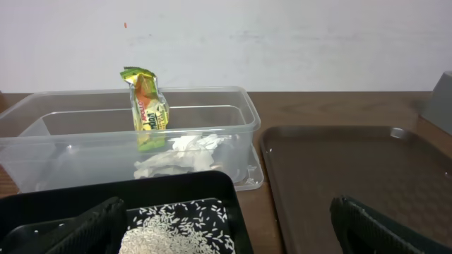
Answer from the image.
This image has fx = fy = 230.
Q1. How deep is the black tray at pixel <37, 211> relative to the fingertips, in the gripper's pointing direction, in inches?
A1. Approximately 4.8 inches.

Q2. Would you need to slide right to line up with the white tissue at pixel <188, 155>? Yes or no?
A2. No.

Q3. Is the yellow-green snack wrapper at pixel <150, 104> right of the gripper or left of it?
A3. Left.

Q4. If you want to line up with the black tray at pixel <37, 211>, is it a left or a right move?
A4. Left.

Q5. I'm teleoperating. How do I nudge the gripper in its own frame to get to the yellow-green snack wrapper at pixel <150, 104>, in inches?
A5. Left 4.9 inches, down 2.2 inches and forward 10.8 inches.

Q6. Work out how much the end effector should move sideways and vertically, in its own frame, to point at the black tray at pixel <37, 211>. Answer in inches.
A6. Left 8.7 inches and down 5.2 inches.

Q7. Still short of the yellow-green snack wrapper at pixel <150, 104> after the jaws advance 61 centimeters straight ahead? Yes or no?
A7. No.

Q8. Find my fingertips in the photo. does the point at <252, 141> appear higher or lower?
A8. Higher.

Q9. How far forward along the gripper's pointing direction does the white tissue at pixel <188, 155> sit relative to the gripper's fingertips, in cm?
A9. Approximately 16.9 centimeters.

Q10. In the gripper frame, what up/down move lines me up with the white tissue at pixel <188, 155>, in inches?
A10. Down 3.3 inches.

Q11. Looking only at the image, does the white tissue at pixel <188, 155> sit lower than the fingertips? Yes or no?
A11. No.

